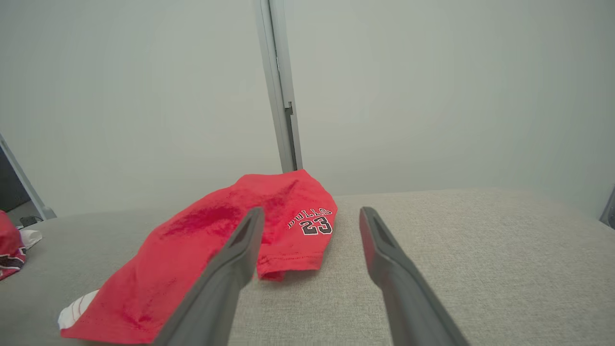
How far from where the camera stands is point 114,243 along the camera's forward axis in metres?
0.348

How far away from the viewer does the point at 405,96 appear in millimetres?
626

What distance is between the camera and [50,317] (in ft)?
0.750

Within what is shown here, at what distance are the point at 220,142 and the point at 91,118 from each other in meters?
0.418

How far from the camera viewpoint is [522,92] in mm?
594

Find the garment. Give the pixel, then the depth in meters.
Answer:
(202, 249), 0.244 meters

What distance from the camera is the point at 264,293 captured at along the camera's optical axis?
0.744 ft

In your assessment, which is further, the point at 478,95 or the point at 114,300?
the point at 478,95

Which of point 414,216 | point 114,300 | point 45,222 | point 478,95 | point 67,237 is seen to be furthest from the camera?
point 478,95

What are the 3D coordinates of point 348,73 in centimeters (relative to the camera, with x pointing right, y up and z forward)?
(10.8, 30.7, 61.5)

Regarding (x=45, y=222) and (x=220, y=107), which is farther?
(x=220, y=107)

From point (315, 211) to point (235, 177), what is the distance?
1.735 ft

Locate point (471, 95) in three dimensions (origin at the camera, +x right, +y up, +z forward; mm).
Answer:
(430, 250, 610)

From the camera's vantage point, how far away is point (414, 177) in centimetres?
72.0

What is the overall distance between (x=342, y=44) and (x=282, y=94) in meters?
0.200

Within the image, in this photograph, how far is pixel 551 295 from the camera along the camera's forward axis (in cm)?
19.7

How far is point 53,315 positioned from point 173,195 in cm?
63.2

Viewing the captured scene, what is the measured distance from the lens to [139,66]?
644mm
